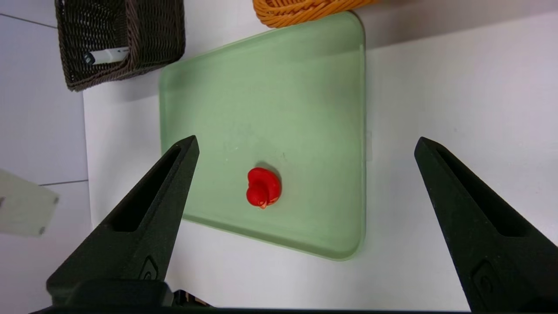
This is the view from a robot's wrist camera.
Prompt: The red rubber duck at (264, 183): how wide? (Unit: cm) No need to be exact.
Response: 4 cm

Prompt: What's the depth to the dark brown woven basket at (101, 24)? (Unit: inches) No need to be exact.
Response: 23 in

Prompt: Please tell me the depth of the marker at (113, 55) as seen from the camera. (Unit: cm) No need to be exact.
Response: 37 cm

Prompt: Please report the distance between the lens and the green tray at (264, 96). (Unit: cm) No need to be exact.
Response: 37 cm

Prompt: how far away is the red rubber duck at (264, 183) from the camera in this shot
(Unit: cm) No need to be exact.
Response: 35 cm

